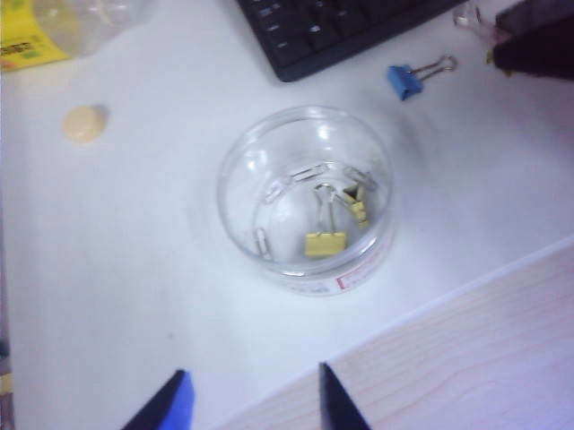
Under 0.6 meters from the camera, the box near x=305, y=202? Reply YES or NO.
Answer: YES
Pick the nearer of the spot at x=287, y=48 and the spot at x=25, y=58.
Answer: the spot at x=287, y=48
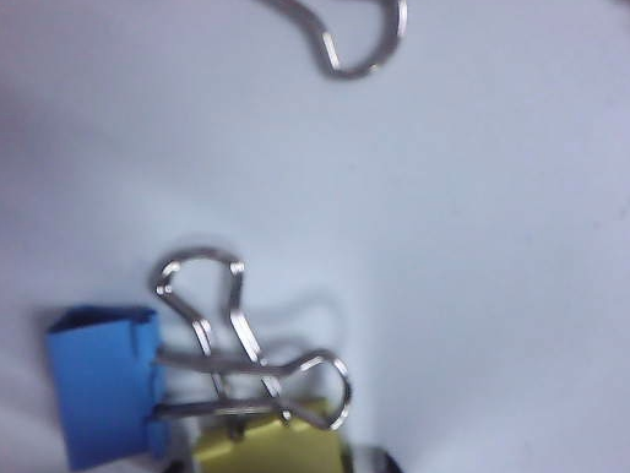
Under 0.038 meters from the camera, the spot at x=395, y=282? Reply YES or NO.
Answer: NO
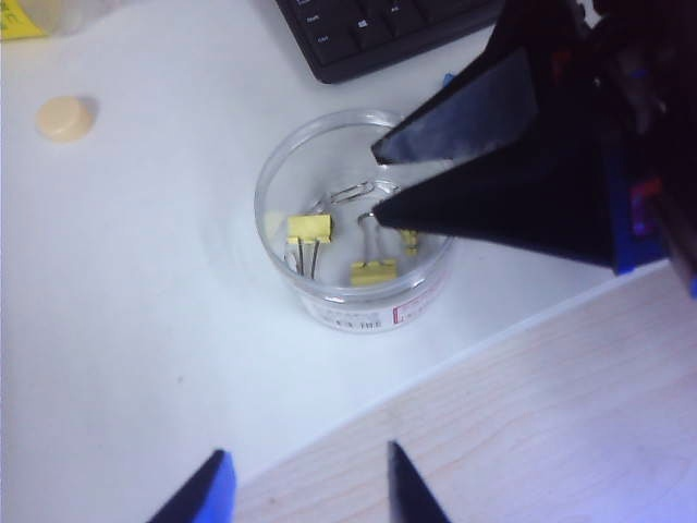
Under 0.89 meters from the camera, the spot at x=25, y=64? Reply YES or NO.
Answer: YES
